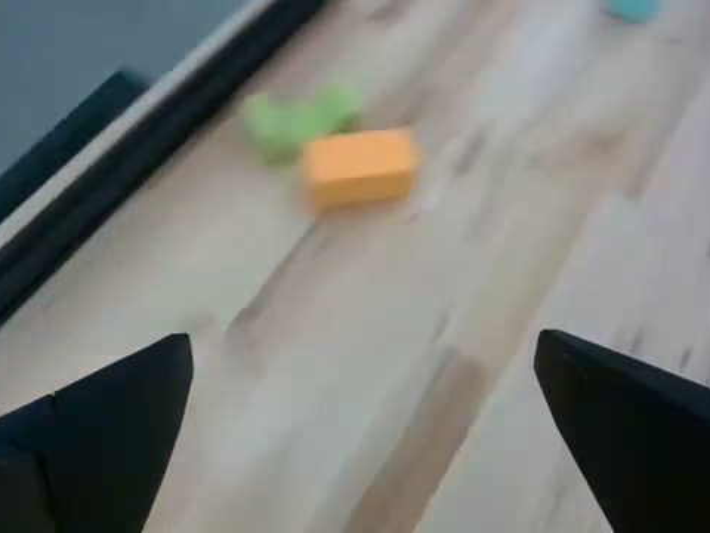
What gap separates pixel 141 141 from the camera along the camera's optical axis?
0.268m

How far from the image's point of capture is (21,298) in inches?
9.29

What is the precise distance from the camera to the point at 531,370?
26.5 centimetres

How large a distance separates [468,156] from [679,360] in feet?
0.551

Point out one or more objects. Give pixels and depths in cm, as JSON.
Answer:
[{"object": "light green block", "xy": [292, 120], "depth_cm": 30.5}, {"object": "orange brick", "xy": [358, 165], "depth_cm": 26.5}]

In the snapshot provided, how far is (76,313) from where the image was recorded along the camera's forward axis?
0.791 ft

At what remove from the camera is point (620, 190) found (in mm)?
319

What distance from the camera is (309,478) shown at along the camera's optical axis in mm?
228

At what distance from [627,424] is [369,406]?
17.4cm

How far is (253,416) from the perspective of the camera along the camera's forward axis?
0.771ft

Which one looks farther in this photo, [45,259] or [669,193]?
[669,193]

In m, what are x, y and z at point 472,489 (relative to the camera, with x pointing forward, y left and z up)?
(0.237, -0.057, -0.109)

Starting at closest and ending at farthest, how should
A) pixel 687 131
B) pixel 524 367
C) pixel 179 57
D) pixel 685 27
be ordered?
pixel 524 367 → pixel 179 57 → pixel 687 131 → pixel 685 27

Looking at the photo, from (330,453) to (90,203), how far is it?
0.184 meters

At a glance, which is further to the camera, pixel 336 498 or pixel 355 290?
pixel 355 290

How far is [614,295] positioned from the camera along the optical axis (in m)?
0.289

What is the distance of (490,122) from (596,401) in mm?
270

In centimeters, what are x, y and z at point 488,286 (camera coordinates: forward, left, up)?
(28.0, -7.6, -1.2)
